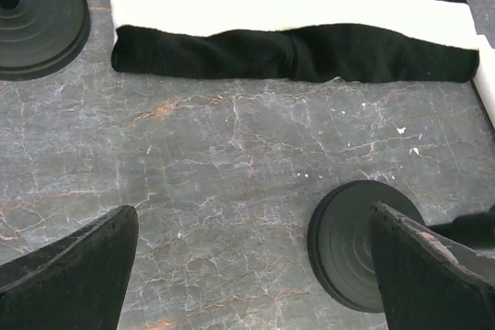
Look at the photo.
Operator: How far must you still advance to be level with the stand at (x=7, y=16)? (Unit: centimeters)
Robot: 19.4 centimeters forward.
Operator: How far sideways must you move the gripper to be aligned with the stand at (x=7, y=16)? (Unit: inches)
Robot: Looks like 7.2 inches left.
